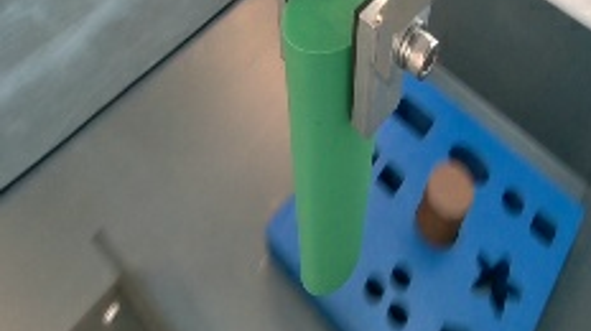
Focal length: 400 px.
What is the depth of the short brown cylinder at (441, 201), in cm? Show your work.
True size: about 3.7 cm
Endpoints: (425, 194), (466, 213)
Size in pixels = sqrt((466 - 425)^2 + (213 - 194)^2) = 45 px
Depth = focal length * true size / size in pixels = 400 * 3.7 / 45 = 32.9 cm
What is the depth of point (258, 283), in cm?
41.5
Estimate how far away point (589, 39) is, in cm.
41.7
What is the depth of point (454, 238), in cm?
36.8
